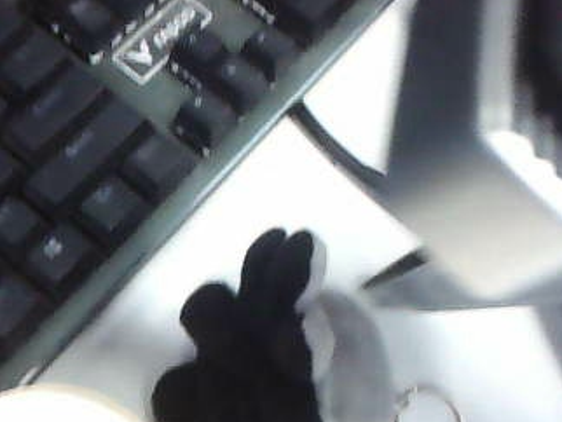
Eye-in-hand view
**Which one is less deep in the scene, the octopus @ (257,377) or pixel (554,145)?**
pixel (554,145)

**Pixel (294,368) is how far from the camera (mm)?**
221

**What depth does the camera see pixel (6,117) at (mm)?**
271

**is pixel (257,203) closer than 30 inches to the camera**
yes

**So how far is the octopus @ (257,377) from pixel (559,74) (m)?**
0.160

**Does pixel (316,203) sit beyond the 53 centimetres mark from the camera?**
no

